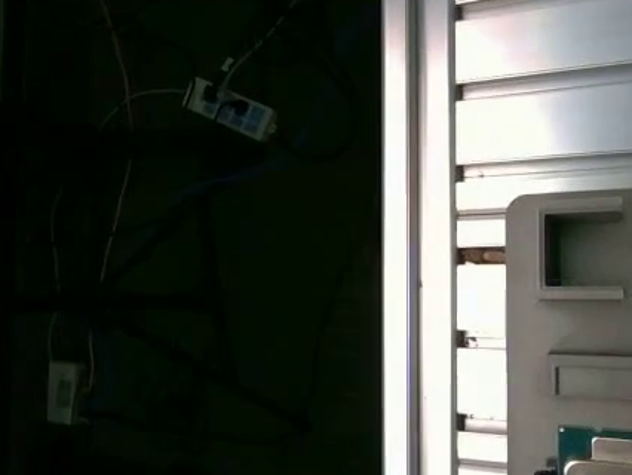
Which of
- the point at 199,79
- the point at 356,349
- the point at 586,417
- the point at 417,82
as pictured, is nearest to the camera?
the point at 586,417

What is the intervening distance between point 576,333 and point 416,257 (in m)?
0.078

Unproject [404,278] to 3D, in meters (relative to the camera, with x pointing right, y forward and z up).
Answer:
(0.041, 0.271, -0.019)

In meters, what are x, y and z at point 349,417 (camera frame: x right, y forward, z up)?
(0.063, 1.086, -0.339)

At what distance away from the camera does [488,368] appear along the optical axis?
0.837ft

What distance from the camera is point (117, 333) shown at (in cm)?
141.1

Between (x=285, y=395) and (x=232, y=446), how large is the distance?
0.175 m

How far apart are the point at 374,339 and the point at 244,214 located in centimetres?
39.3

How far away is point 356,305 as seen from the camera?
1102mm

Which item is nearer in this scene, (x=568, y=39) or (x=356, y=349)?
(x=568, y=39)

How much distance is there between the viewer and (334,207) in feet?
3.758

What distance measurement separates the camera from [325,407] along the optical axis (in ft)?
3.651

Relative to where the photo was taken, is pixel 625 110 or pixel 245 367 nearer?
pixel 625 110

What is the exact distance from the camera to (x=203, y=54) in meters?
1.345

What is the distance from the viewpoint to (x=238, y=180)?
50.21 inches

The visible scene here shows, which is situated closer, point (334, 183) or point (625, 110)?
point (625, 110)

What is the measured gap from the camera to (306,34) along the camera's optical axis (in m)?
1.212

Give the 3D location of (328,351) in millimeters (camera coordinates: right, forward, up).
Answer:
(25, 1123, -219)

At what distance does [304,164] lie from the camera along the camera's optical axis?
3.901ft

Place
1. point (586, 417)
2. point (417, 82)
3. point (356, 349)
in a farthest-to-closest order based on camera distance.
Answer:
point (356, 349) > point (417, 82) > point (586, 417)

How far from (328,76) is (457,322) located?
3.213ft

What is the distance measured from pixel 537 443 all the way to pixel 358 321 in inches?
33.83

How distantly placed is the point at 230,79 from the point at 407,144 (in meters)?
1.086
